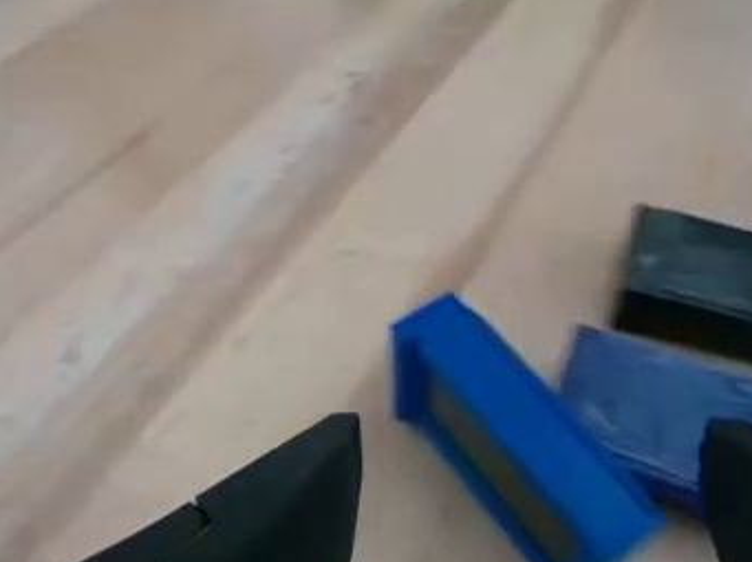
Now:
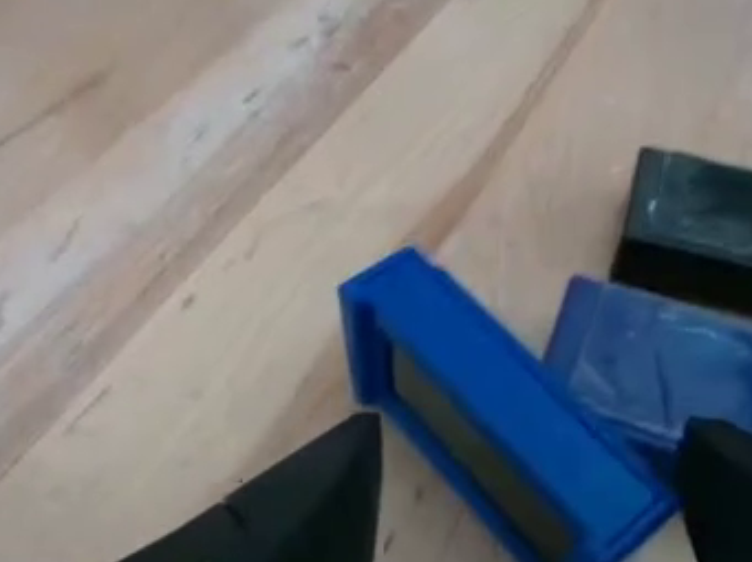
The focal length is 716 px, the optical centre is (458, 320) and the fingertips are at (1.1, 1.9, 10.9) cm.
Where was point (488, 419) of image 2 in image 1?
[513, 447]
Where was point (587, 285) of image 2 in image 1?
[594, 333]
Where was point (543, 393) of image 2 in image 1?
[560, 424]
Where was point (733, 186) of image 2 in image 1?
[717, 242]
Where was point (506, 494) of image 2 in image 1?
[526, 513]
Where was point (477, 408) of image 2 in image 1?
[503, 437]
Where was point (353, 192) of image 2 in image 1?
[382, 241]
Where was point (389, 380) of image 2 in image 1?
[428, 411]
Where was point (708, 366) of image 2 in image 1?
[696, 406]
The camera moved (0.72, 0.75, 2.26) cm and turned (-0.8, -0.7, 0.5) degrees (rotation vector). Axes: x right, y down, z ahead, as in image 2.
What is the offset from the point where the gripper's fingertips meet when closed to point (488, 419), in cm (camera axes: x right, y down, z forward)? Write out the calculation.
Same point in image 1: (513, 447)
Lens distortion: small
With the camera's turn undone = (513, 447) rotated by (0.8, 0.7, -0.5) degrees = (523, 436)
Shift in x = 523 - 488 = 35 px
Pixels from centre = 523 - 458 = 65 px
Depth = (focal length * move right - pixels from centre * move ahead) / shift = (716 * 0.72 - 65 * 2.26) / 35 = (515.52 - 146.9) / 35 = 368.62 / 35 = 10.5 cm
Right of the camera = (x - centre x) * depth / focal length = (488 - 458) * 10.5 / 716 = 0.4 cm
Down from the camera = (y - centre y) * depth / focal length = (419 - 320) * 10.5 / 716 = 1.5 cm
Offset = (right, down, depth) - fingertips = (0.4, 1.5, 10.5) - (1.1, 1.9, 10.9) = (-0.7, -0.4, -0.4) cm
Is that point where the fingertips would close? yes
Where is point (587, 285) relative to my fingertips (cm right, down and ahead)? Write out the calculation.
Same point in image 1: (594, 333)
Lens distortion: small
With the camera's turn undone = (594, 333) rotated by (0.8, 0.7, -0.5) degrees = (603, 322)
Shift in y = 322 - 285 = 37 px
Pixels from centre = 322 - 320 = 2 px
Depth = (focal length * move down - pixels from centre * move ahead) / shift = (716 * 0.75 - 2 * 2.26) / 37 = (537 - 4.52) / 37 = 532.48 / 37 = 14.4 cm
Right of the camera = (x - centre x) * depth / focal length = (587 - 458) * 14.4 / 716 = 2.6 cm
Down from the camera = (y - centre y) * depth / focal length = (285 - 320) * 14.4 / 716 = -0.7 cm
Offset = (right, down, depth) - fingertips = (2.6, -0.7, 14.4) - (1.1, 1.9, 10.9) = (1.5, -2.6, 3.5) cm
Is that point where the fingertips would close? no
